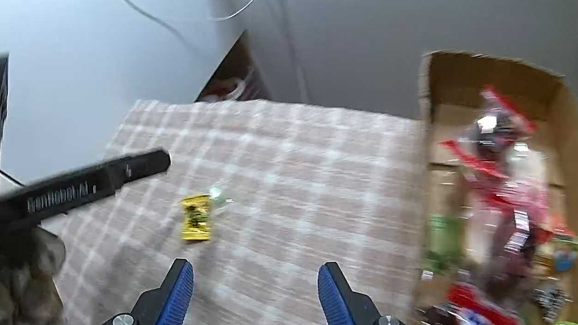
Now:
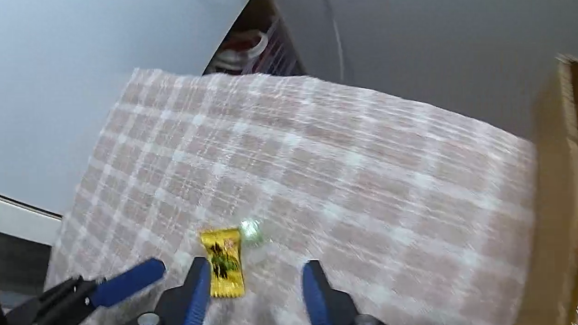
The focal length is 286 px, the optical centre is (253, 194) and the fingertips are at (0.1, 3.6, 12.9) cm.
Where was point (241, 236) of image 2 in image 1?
[209, 199]
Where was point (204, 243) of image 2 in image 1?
[184, 206]
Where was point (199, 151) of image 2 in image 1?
[184, 152]
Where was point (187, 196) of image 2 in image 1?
[174, 181]
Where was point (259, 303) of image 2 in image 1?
[220, 244]
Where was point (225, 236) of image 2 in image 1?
[199, 200]
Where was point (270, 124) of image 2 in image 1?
[232, 130]
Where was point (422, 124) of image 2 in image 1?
[334, 120]
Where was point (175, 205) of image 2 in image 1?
[164, 189]
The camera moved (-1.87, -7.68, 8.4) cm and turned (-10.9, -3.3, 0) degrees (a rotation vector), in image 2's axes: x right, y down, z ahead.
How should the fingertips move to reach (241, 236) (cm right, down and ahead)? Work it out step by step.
Match in image 1: (209, 199)
Lens distortion: small
Corrected for the turn = (209, 199) rotated by (10.9, 3.3, 0) degrees = (225, 144)
Shift in y = 144 − 236 = -92 px
Pixels from centre = 144 − 194 = -50 px
Depth = (focal length × move down − pixels from centre × move ahead) / shift = (286 × (-7.68) − (-50) × 8.4) / (-92) = (-2196.48 − (-420)) / (-92) = -1776.48 / (-92) = 19.3 cm
Right of the camera = (x − centre x) × depth / focal length = (241 − 253) × 19.3 / 286 = -0.8 cm
Down from the camera = (y − centre y) × depth / focal length = (236 − 194) × 19.3 / 286 = 2.8 cm
From the fingertips = (right, down, depth) − fingertips = (-0.8, 2.8, 19.3) − (0.1, 3.6, 12.9) = (-0.9, -0.8, 6.4) cm
Would closing now pinch that exact spot? no
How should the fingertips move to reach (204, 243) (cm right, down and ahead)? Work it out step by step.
Match in image 1: (184, 206)
Lens distortion: small
Corrected for the turn = (184, 206) rotated by (10.9, 3.3, 0) degrees = (201, 151)
Shift in y = 151 − 243 = -92 px
Pixels from centre = 151 − 194 = -43 px
Depth = (focal length × move down − pixels from centre × move ahead) / shift = (286 × (-7.68) − (-43) × 8.4) / (-92) = (-2196.48 − (-361.2)) / (-92) = -1835.28 / (-92) = 19.9 cm
Right of the camera = (x − centre x) × depth / focal length = (204 − 253) × 19.9 / 286 = -3.4 cm
Down from the camera = (y − centre y) × depth / focal length = (243 − 194) × 19.9 / 286 = 3.4 cm
From the fingertips = (right, down, depth) − fingertips = (-3.4, 3.4, 19.9) − (0.1, 3.6, 12.9) = (-3.5, -0.2, 7.0) cm
Would closing now pinch that exact spot? no
